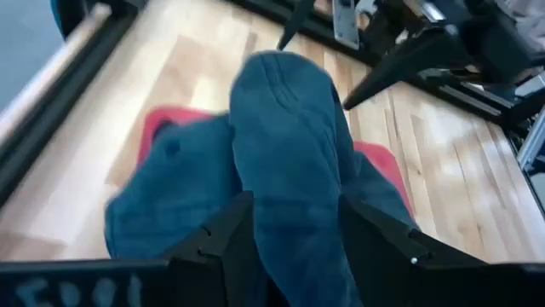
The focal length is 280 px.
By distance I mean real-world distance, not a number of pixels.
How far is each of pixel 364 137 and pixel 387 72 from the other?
0.743ft

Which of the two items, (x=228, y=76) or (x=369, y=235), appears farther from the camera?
(x=228, y=76)

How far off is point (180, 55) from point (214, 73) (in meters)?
0.047

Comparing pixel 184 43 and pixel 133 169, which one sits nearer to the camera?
pixel 133 169

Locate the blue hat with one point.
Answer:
[285, 170]

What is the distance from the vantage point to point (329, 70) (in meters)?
0.455

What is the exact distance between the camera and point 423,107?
513 millimetres

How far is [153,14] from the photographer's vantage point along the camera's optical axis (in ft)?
1.191

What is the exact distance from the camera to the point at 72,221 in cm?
21.7

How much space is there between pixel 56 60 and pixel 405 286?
34.5 centimetres

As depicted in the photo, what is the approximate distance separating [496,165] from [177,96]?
0.574m

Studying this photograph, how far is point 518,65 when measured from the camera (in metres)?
0.169

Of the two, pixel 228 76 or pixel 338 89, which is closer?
pixel 228 76

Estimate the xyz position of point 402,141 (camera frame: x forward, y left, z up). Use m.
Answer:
(0.438, -0.203, 0.024)

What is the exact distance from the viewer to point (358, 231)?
0.087m

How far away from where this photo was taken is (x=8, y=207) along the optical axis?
205 millimetres

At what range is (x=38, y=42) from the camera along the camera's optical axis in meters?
1.206

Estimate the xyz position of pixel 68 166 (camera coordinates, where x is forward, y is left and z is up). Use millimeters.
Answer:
(235, 178, -9)
